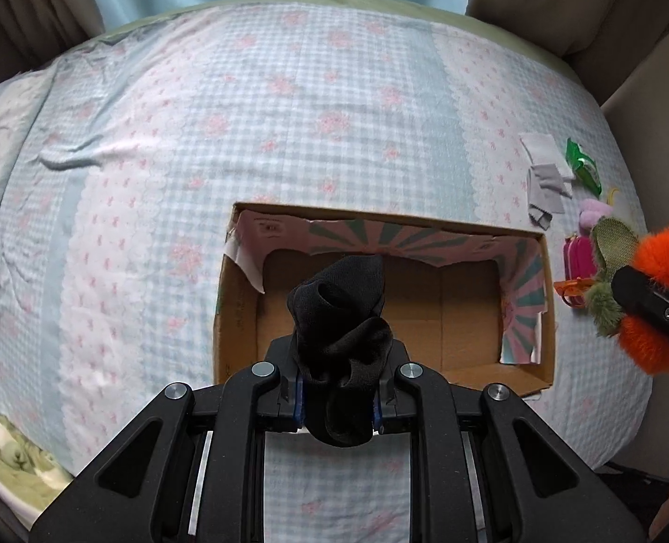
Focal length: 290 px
- camera-to-spot at pixel (464, 371) distance: 0.304 m.
- the spot at pixel (565, 103) to the bunched black fabric sock at (342, 332) depth separation: 0.324 m.
- distance between the open brown cardboard box at (238, 312) and the bed at (290, 111): 0.286 m.
